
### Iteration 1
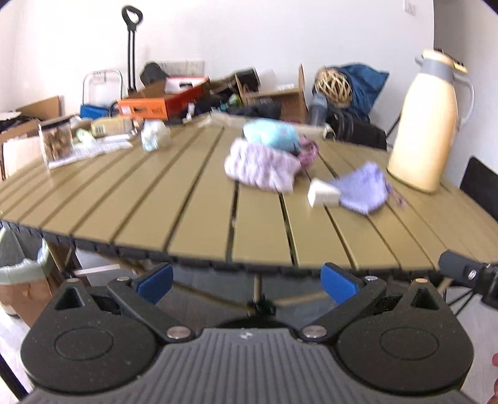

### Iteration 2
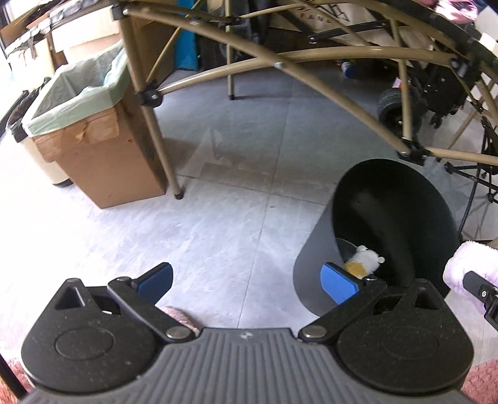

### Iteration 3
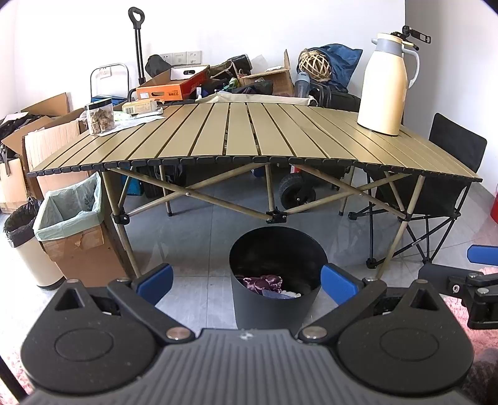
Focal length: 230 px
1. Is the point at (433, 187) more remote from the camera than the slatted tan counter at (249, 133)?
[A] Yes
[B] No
A
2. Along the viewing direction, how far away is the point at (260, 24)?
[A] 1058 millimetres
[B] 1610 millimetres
A
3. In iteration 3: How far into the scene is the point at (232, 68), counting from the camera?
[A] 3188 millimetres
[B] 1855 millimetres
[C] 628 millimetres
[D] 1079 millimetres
D
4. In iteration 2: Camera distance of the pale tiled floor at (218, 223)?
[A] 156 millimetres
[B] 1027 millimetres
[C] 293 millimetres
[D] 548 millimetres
D
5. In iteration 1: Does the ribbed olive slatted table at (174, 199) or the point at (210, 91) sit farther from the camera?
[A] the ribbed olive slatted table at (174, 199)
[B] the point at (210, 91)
B
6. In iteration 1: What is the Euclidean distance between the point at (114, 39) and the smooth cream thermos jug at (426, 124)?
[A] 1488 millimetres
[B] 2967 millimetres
A
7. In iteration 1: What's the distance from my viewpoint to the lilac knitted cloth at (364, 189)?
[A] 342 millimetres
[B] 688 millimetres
A
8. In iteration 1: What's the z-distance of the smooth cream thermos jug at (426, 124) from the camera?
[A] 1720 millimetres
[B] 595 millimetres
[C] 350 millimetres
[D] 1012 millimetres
C
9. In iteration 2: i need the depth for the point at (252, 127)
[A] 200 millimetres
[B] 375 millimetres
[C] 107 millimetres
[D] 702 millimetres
D
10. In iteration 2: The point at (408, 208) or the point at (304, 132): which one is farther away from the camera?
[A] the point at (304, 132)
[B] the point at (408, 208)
A
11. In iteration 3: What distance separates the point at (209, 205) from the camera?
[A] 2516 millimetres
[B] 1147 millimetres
B
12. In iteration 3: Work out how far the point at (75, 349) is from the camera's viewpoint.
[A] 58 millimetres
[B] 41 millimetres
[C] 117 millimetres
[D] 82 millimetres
B
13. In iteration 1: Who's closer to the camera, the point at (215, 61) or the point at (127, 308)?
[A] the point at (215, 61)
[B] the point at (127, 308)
B
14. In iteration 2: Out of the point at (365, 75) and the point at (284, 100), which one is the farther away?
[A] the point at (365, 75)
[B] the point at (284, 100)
A
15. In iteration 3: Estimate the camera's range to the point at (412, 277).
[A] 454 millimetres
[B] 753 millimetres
B
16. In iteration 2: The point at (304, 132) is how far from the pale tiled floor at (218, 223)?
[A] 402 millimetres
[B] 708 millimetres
A
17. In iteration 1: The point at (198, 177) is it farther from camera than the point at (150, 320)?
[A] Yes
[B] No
A
